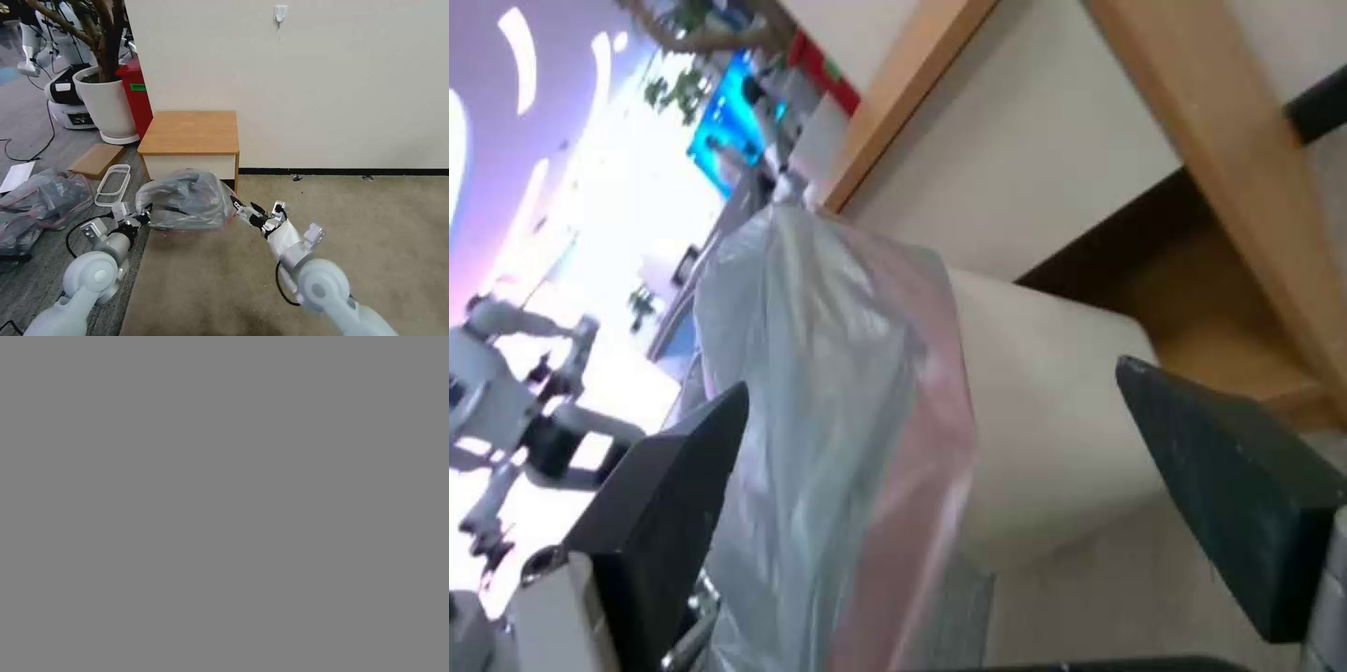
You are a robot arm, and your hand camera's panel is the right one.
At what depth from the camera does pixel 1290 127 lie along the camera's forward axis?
57.0cm

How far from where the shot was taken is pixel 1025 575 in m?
0.633
